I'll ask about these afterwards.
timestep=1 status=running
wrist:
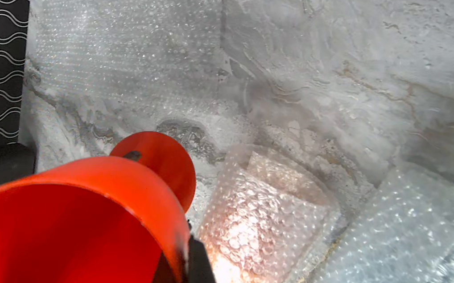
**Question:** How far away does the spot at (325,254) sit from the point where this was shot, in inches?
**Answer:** Roughly 12.1 in

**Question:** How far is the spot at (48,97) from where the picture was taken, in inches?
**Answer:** Roughly 20.4 in

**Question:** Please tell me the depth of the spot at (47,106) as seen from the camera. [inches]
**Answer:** Roughly 20.6 in

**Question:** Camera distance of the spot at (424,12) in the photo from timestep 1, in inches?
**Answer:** Roughly 10.0 in

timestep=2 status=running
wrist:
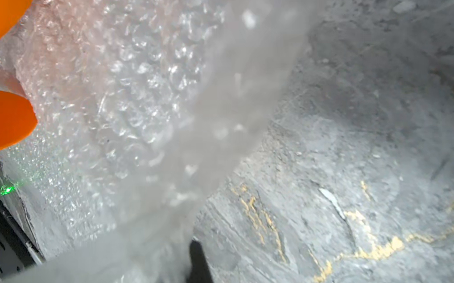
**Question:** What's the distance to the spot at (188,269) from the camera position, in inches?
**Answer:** Roughly 3.4 in

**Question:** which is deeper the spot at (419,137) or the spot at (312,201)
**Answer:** The spot at (312,201)

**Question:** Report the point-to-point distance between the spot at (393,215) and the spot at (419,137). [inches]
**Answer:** Roughly 1.3 in

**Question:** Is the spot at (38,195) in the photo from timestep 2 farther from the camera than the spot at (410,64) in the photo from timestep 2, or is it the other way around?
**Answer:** The spot at (38,195) in the photo from timestep 2

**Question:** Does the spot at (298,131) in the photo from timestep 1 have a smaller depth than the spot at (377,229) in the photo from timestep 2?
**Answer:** No

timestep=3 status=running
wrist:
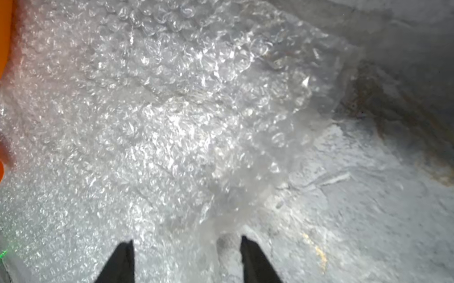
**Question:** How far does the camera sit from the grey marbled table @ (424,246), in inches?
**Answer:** Roughly 5.3 in

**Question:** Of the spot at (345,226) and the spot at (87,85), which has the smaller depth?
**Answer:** The spot at (345,226)

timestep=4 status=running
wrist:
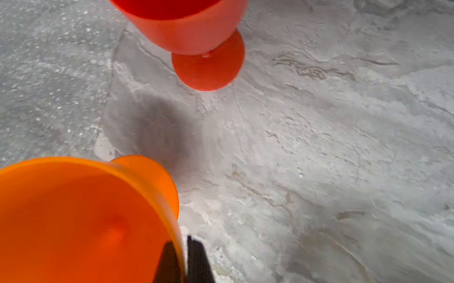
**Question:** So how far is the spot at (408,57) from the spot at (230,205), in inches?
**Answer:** Roughly 8.3 in

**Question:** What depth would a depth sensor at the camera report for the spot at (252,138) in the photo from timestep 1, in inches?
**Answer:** Roughly 13.4 in

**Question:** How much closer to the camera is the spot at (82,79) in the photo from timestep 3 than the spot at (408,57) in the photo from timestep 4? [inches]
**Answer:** 4.1 in

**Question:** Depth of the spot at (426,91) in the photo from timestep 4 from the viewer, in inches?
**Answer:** Roughly 11.6 in

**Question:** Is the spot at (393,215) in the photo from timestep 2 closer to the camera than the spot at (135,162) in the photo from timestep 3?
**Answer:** Yes

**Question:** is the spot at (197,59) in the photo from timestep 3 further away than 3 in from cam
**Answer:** Yes

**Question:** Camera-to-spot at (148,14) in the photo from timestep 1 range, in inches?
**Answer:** Roughly 15.1 in

